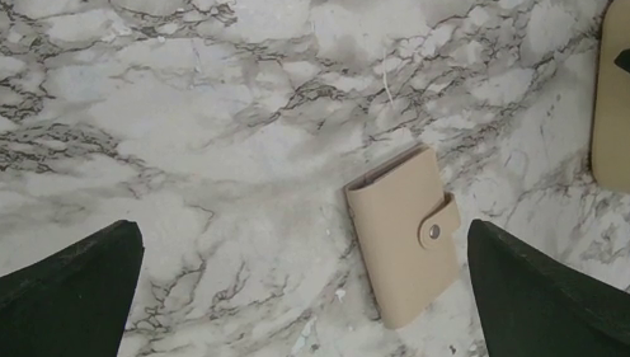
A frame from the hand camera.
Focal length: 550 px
The range from the camera to pixel (606, 343) is 7.6 cm.
The range from the camera to pixel (153, 318) is 28.7 cm.
The range from the camera to pixel (113, 285) is 12.9 cm.
The range from the camera to pixel (263, 189) is 31.3 cm.
The range from the camera to pixel (61, 37) is 24.3 cm.
The range from the camera to pixel (593, 207) is 52.8 cm.
Measured point to point, pixel (61, 37) and pixel (69, 45) are 0.4 cm apart.
